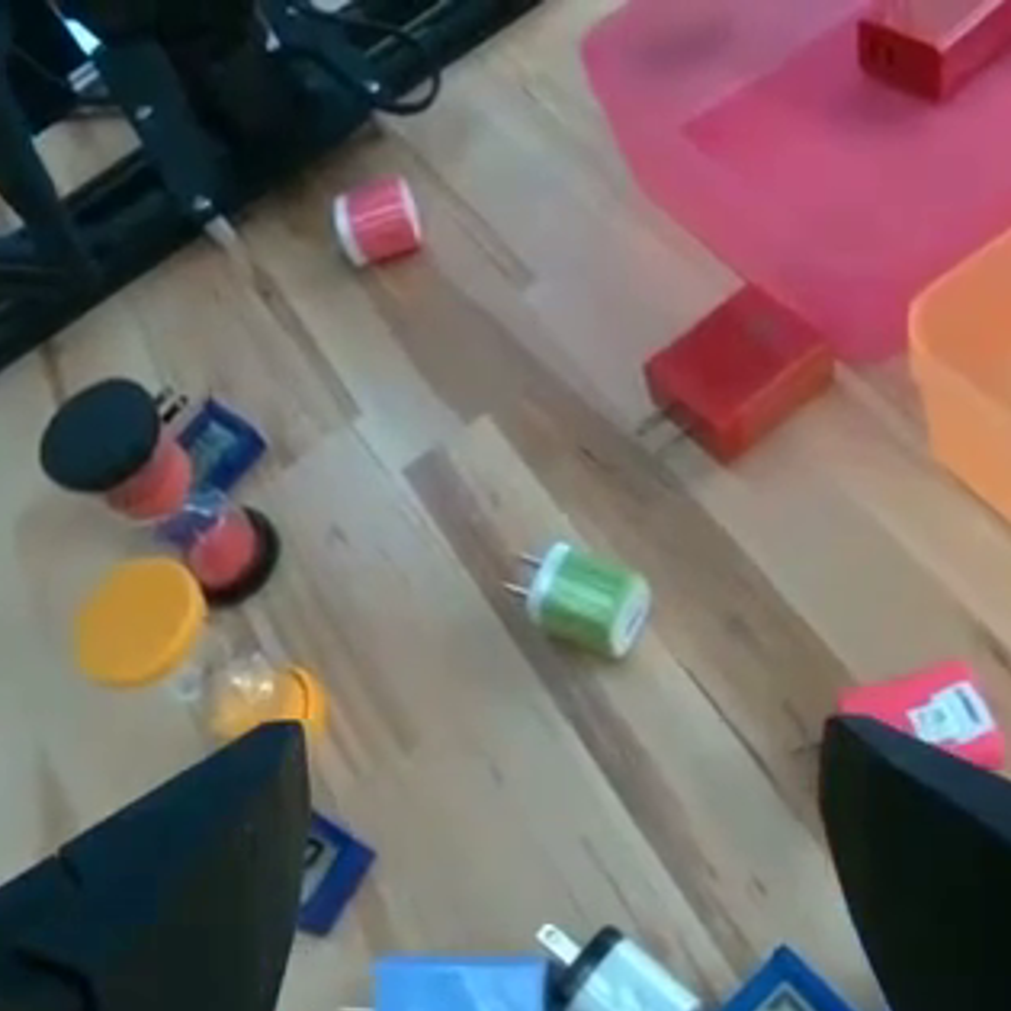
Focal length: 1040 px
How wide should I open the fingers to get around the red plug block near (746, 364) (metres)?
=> Best guess: 0.059 metres.
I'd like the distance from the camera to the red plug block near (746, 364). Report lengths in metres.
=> Around 0.386 metres.
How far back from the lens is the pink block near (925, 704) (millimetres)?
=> The depth is 303 millimetres.
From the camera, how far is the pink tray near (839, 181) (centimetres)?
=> I'd say 44.4 centimetres.
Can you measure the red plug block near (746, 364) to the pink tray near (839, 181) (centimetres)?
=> Roughly 12.1 centimetres.
